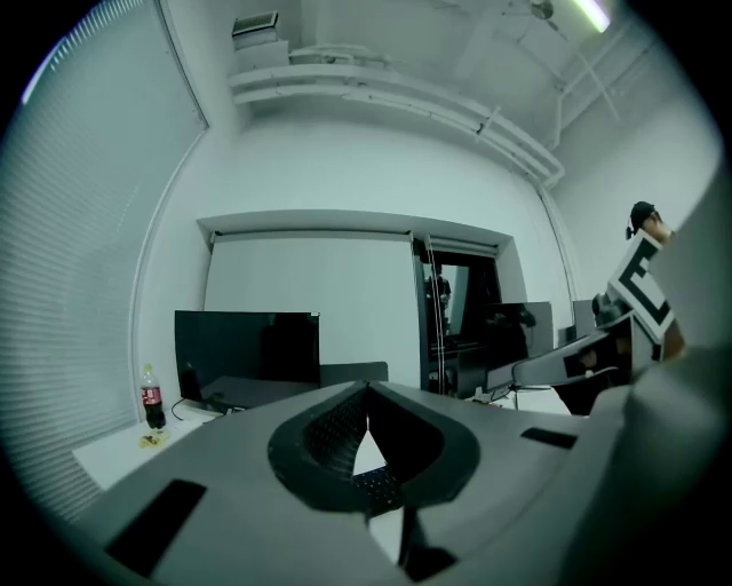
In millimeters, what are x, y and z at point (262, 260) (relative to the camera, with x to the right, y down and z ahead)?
(-598, -202, 912)

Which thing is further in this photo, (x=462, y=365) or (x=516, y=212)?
(x=516, y=212)

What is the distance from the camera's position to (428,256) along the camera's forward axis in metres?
1.185

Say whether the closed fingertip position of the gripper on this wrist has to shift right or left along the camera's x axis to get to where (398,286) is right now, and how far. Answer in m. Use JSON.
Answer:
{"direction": "right", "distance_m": 0.189}

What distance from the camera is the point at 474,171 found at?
1204mm

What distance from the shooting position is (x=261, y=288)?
881mm

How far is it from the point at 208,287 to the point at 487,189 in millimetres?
2210

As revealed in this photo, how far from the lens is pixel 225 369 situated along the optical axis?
0.501 meters

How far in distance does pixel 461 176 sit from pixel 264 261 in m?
1.584

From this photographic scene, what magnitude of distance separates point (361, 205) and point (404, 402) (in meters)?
1.005

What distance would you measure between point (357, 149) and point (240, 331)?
1.335 metres

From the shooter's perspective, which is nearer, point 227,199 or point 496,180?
point 227,199

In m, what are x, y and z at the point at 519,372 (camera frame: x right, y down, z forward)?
(0.722, 0.363, 0.607)

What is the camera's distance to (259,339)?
52.8cm

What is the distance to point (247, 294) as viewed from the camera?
33.98 inches

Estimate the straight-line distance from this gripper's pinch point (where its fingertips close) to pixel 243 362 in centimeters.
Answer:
62.2

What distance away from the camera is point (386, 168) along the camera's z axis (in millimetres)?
1014

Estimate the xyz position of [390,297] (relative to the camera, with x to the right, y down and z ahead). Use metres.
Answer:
(0.146, 0.012, 0.985)

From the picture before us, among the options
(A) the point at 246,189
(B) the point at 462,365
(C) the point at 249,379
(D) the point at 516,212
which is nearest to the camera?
(C) the point at 249,379

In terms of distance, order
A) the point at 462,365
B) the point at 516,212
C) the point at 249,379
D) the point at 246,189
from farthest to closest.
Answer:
the point at 516,212 > the point at 246,189 > the point at 462,365 > the point at 249,379

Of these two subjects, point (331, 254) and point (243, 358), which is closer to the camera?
point (243, 358)

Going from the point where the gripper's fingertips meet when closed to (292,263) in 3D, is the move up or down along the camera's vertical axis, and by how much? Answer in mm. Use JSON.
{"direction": "up", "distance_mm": 231}

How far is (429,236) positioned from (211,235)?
148.6 centimetres

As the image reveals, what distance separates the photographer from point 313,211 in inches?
34.28

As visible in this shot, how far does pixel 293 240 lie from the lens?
3.159ft

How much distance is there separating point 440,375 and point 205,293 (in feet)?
5.145

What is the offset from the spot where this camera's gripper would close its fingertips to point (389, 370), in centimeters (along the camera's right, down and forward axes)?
(12.5, 36.2, 79.3)
